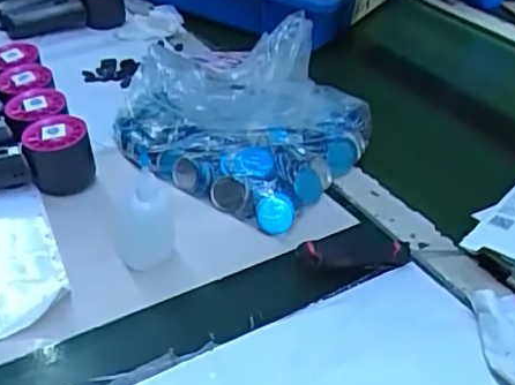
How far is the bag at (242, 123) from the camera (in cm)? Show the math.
Opposite edges: (149, 46), (357, 162)
Real size: about 23.3 cm
Size in pixels = sqrt((357 - 149)^2 + (162 - 46)^2) = 238 px
Focal length: about 670 px
Distance = focal length * real size / size in pixels = 670 * 23.3 / 238 = 65.6 cm
